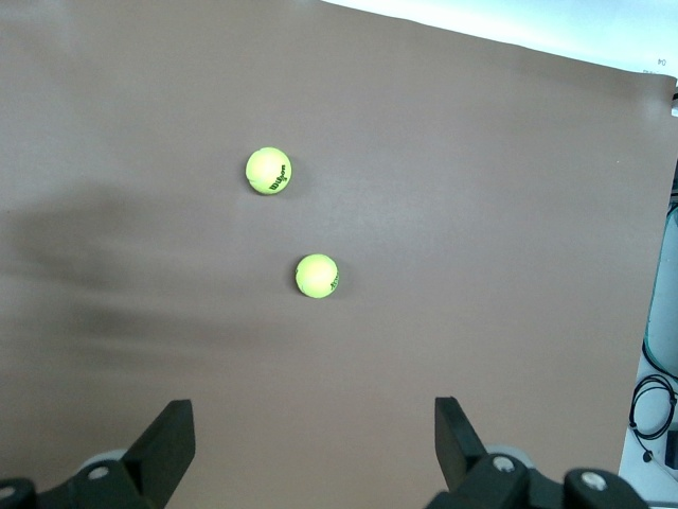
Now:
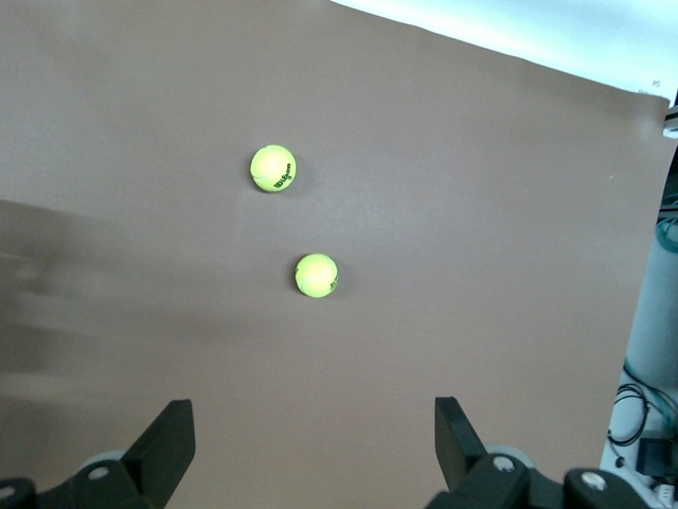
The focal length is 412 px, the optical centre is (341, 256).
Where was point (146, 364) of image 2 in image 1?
[152, 370]
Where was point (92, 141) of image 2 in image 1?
[90, 153]
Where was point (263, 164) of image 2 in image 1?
[257, 167]
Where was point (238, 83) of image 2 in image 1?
[231, 87]
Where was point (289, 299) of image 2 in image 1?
[290, 300]
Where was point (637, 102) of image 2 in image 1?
[642, 83]
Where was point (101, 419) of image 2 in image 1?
[111, 426]
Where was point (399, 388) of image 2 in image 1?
[407, 386]
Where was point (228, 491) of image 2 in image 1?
[238, 494]
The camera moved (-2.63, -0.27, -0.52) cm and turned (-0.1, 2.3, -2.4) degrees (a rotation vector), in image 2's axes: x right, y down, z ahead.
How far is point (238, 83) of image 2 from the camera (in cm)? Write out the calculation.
In image 1: (231, 87)
Lens distortion: small
Without the rotation = (231, 87) rotated by (0.1, -2.3, 2.4) degrees = (220, 79)
Shift in x = 220 − 238 = -18 px
Pixels from centre = 220 − 341 = -121 px
Depth = (focal length × move right − pixels from centre × move ahead) ÷ shift = (412 × (-2.63) − (-121) × (-0.52)) ÷ (-18) = (-1083.56 − 62.92) ÷ (-18) = -1146.48 ÷ (-18) = 63.7 cm
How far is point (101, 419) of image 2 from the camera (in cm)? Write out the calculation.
In image 1: (111, 426)
Lens distortion: small
Without the rotation = (111, 426) rotated by (0.1, -2.3, 2.4) degrees = (82, 419)
Shift in x = 82 − 101 = -19 px
Pixels from centre = 82 − 341 = -259 px
Depth = (focal length × move right − pixels from centre × move ahead) ÷ shift = (412 × (-2.63) − (-259) × (-0.52)) ÷ (-19) = (-1083.56 − 134.68) ÷ (-19) = -1218.24 ÷ (-19) = 64.1 cm
